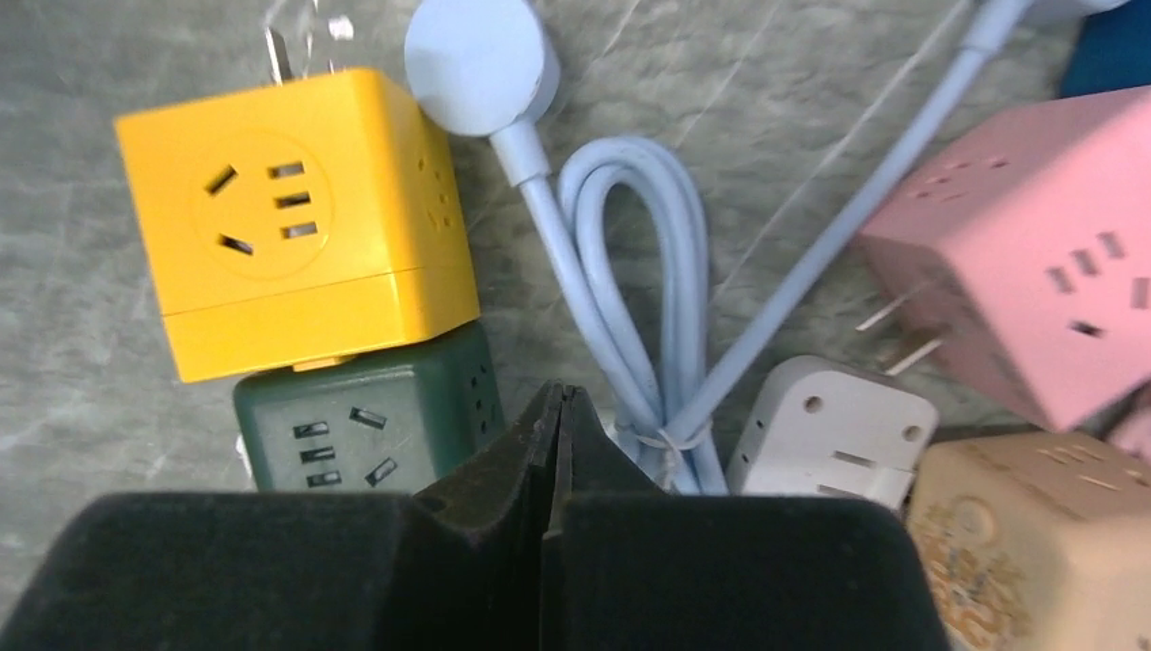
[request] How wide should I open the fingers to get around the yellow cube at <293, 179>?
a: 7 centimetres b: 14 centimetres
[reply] a
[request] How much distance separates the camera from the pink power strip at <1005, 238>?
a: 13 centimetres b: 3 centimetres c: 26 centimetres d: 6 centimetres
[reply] a
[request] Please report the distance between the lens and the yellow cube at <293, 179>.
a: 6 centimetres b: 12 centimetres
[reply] b
